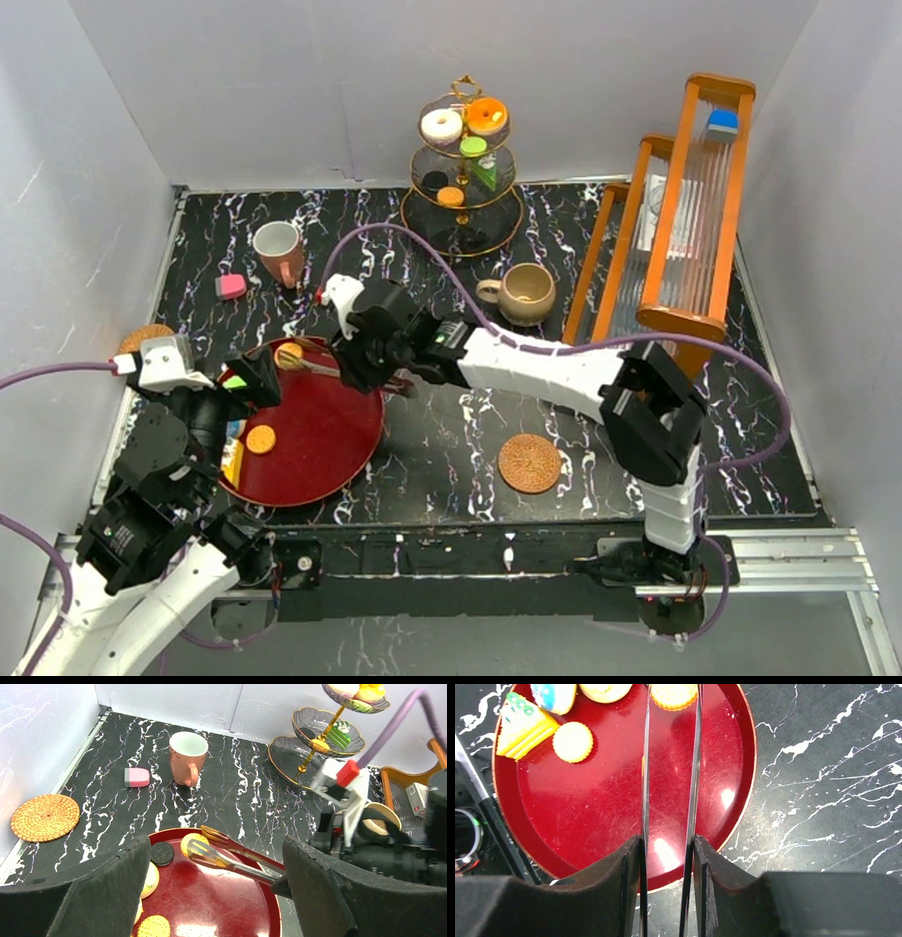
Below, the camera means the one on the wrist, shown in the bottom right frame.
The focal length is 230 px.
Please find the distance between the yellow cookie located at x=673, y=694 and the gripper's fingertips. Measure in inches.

4.7 in

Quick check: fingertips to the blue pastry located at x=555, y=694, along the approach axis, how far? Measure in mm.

164 mm

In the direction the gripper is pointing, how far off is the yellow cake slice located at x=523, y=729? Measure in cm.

15.3 cm

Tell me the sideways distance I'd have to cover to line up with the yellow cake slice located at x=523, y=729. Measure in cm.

left 16.3 cm

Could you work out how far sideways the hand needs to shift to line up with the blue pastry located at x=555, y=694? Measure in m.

left 0.118 m

